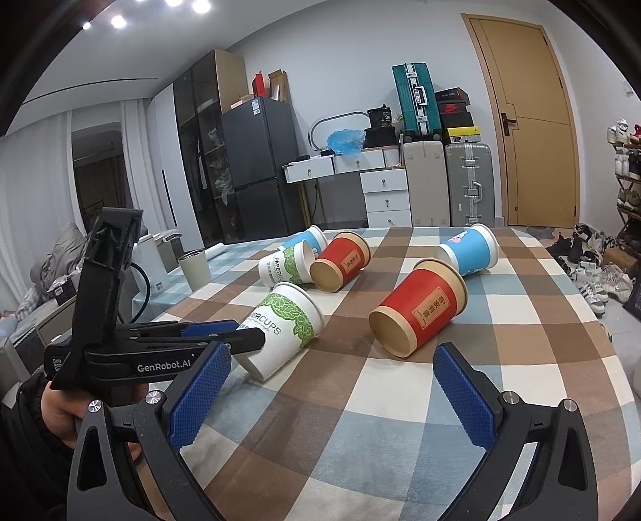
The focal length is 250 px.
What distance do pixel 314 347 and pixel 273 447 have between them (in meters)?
0.130

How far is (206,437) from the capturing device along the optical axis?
0.169 metres

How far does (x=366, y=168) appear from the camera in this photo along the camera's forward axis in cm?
184.8

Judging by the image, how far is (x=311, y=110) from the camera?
2.433m

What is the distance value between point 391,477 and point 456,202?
191.4 cm

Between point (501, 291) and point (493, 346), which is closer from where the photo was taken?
point (493, 346)

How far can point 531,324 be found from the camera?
22.0 cm

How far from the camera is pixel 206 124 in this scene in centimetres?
252.6

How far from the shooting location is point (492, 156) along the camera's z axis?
209.2 centimetres

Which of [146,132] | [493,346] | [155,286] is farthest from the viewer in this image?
[146,132]

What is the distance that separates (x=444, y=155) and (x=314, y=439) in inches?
76.24

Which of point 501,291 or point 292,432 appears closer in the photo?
point 292,432

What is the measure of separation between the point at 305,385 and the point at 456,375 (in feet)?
0.566

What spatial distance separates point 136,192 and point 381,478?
13.680 feet

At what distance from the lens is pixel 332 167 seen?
76.86 inches

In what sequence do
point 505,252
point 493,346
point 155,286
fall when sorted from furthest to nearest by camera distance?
point 155,286
point 505,252
point 493,346

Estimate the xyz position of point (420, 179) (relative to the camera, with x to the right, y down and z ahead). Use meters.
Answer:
(0.681, -0.743, 1.693)

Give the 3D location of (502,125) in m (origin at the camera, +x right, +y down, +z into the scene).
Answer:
(1.969, -1.731, 1.890)

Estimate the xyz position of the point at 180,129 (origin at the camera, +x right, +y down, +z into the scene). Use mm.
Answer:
(-2253, -2189, 2663)

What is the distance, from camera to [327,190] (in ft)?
9.240

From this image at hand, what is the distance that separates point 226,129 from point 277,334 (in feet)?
9.743

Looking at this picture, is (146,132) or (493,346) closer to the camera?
(493,346)

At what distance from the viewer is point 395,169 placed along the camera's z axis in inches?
68.64
